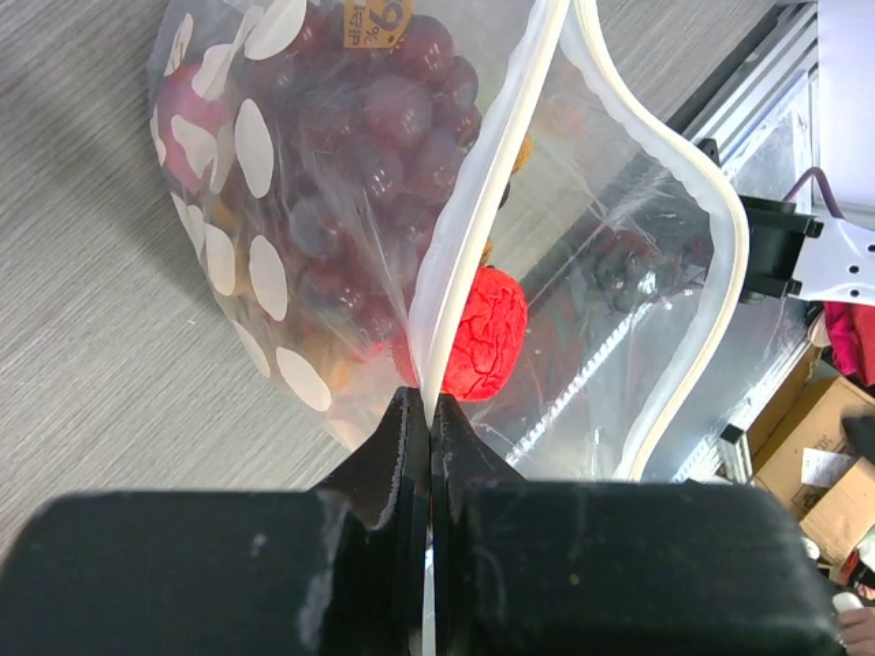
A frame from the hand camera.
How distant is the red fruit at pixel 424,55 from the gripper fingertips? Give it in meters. 0.099
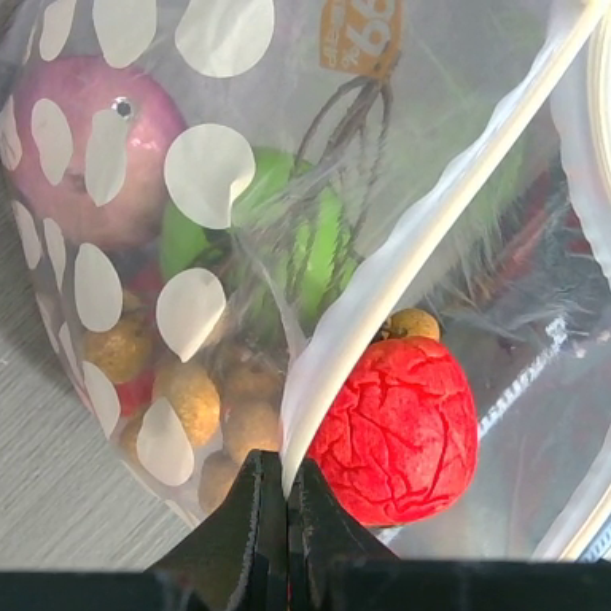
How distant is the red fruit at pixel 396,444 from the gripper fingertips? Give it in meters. 0.061
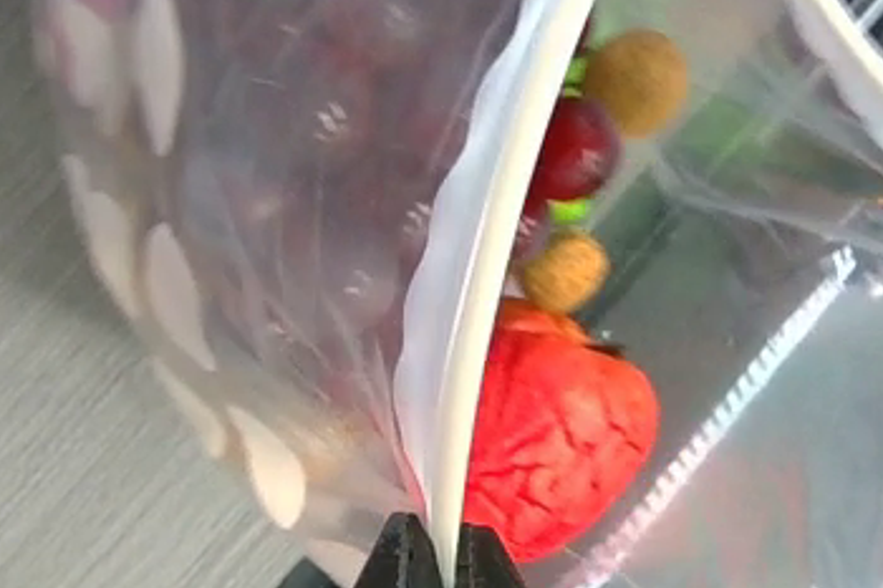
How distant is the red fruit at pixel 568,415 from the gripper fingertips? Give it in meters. 0.095
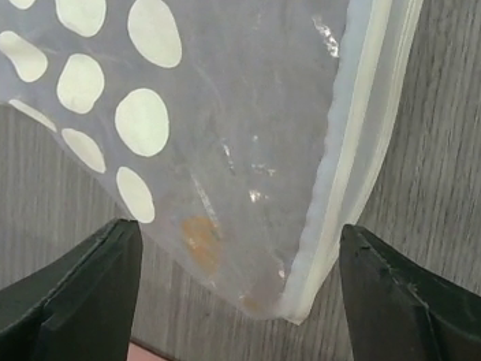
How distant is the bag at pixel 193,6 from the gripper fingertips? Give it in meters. 0.123
